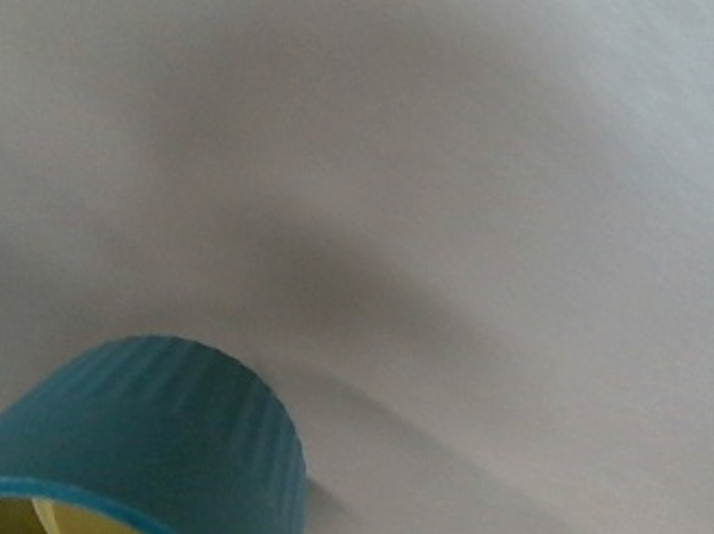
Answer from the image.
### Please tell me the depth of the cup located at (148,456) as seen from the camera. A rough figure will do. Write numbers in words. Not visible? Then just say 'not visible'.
one hundred forty-six millimetres

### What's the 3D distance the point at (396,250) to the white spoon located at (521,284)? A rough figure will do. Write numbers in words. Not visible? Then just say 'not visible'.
not visible

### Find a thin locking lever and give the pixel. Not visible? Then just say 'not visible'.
not visible

